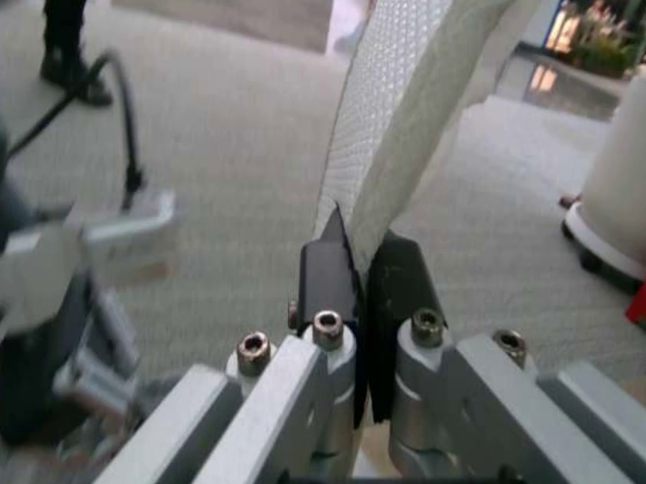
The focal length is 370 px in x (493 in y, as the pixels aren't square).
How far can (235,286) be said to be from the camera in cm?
80.3

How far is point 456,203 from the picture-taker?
1.385 meters

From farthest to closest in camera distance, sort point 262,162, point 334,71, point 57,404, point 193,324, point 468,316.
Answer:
point 334,71
point 262,162
point 468,316
point 193,324
point 57,404

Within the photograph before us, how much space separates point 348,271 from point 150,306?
704 mm

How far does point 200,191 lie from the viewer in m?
1.005

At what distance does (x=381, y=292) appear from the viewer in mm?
103

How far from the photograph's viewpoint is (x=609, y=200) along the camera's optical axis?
126.1 centimetres

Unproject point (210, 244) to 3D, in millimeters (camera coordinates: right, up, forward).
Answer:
(-264, -4, 871)

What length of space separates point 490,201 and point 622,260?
1.454 feet

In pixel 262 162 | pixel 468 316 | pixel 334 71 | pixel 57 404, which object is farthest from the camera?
pixel 334 71

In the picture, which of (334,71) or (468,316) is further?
(334,71)

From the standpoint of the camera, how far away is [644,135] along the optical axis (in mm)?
1145

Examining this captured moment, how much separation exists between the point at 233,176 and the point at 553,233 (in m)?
1.183

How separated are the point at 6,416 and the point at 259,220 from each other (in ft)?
2.753

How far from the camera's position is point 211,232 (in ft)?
2.965

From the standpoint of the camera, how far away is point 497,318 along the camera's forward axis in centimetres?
96.0

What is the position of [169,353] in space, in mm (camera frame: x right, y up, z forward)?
(-274, -148, 662)

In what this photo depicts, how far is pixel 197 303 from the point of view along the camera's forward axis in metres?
0.751

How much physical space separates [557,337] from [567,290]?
9.45 inches

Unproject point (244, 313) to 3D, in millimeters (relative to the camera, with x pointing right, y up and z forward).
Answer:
(-161, -110, 766)

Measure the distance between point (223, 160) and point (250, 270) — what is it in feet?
1.332

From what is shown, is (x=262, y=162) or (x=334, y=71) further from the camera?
(x=334, y=71)

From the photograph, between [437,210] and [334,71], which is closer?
[437,210]
